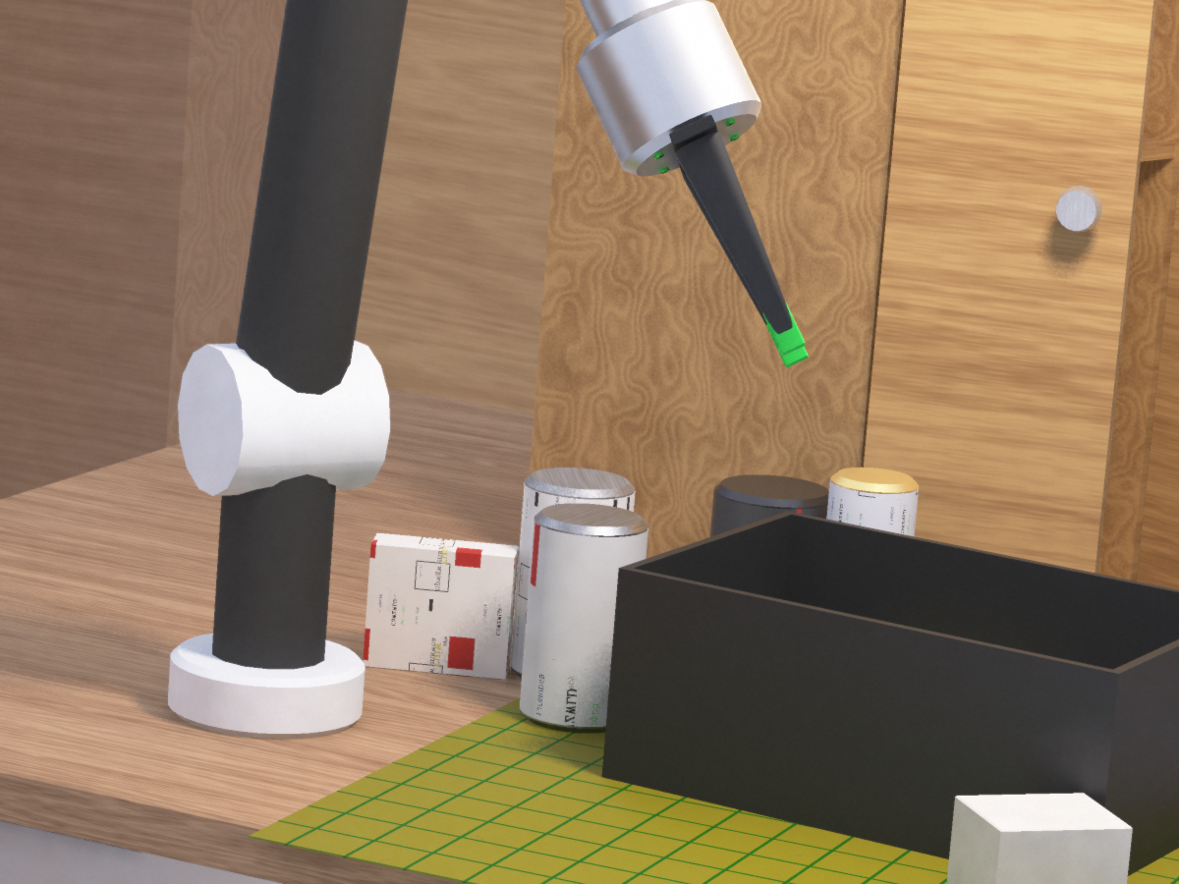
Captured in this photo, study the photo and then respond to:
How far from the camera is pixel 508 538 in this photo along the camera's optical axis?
310.1 centimetres

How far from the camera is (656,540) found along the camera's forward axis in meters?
2.950

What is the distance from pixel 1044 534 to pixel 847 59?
31.3cm

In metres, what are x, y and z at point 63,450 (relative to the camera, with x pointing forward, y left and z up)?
(4.395, 0.503, -0.008)

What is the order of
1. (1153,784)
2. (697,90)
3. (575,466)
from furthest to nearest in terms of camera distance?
(575,466)
(1153,784)
(697,90)

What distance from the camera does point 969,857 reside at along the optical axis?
2.363 meters

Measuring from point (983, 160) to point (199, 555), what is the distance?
1.940 feet

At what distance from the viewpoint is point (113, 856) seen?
441.7 centimetres

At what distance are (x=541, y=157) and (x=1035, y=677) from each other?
350.2 centimetres

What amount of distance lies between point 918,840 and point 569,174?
26.21 inches

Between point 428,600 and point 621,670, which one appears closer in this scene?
point 621,670

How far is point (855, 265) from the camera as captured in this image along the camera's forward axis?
9.236 ft

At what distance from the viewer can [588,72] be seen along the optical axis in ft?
7.028

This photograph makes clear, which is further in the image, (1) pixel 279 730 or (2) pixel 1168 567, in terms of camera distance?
(2) pixel 1168 567

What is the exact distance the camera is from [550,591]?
8.611 feet

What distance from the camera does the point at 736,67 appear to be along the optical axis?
2137 millimetres

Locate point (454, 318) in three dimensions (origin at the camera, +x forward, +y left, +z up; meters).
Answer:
(5.983, 0.176, 0.160)
